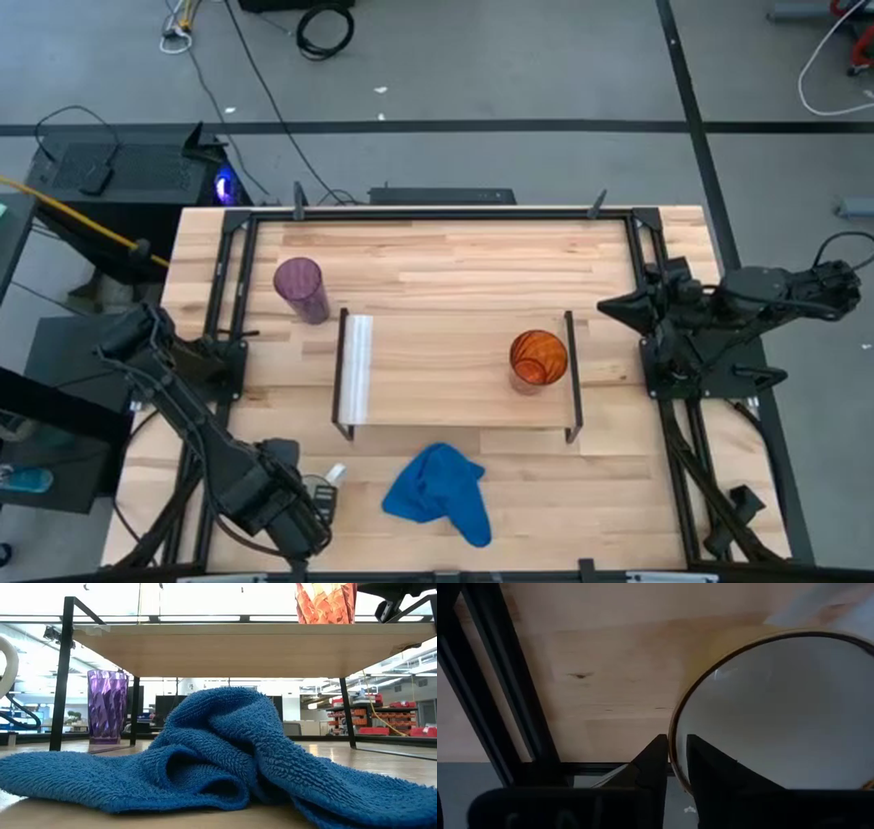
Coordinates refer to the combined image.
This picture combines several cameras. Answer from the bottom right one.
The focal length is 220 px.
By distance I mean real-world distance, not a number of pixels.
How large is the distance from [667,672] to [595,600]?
9.1 cm

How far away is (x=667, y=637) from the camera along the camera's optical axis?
201 mm

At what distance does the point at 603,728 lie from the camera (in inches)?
10.15

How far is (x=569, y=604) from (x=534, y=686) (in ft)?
0.325

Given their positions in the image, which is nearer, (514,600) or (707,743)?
(707,743)

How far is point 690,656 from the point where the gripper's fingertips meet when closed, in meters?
0.119

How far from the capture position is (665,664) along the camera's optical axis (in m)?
0.213

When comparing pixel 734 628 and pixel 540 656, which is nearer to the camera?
pixel 734 628

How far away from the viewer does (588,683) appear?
0.233 meters

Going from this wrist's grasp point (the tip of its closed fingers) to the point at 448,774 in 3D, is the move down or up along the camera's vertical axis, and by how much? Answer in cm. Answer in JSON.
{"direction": "down", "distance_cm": 7.8}

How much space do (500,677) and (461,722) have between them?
4.67 inches

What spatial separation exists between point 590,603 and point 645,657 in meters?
0.068

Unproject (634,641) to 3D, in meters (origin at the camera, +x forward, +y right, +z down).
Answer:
(0.207, -0.021, -0.063)

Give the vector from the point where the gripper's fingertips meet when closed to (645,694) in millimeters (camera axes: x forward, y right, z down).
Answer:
(122, -23, -33)

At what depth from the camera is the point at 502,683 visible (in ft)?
0.726

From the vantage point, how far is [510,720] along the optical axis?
26.0cm

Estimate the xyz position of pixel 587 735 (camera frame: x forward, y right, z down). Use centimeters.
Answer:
(26.5, -8.3, 3.2)

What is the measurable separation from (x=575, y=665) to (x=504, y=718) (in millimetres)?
118

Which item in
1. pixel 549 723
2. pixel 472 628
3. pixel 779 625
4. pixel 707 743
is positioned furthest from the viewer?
pixel 549 723

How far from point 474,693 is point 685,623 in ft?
0.761

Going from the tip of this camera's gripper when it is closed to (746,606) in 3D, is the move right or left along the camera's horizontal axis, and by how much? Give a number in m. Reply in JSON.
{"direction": "right", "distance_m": 0.063}

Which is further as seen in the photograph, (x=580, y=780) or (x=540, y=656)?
(x=580, y=780)

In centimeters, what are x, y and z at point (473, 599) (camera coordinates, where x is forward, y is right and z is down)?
(19.1, -16.0, -9.5)

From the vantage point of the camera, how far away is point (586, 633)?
21.0cm

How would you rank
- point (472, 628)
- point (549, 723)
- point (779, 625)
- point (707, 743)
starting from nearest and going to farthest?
point (707, 743) < point (779, 625) < point (472, 628) < point (549, 723)

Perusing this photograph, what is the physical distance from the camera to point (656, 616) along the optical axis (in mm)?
194

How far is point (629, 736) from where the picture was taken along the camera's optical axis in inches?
10.17
